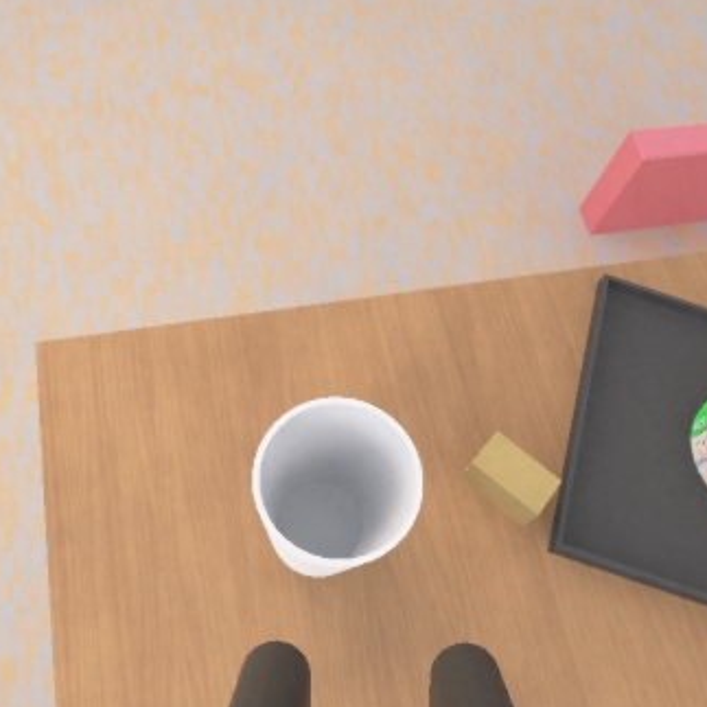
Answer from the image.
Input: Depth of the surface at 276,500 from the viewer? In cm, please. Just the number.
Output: 45.1
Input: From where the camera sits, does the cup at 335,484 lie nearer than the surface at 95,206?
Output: yep
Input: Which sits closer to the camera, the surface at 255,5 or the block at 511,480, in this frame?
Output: block at 511,480
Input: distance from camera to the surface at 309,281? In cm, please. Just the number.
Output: 140.9
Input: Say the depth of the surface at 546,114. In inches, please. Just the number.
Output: 64.6
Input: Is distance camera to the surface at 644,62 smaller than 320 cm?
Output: yep
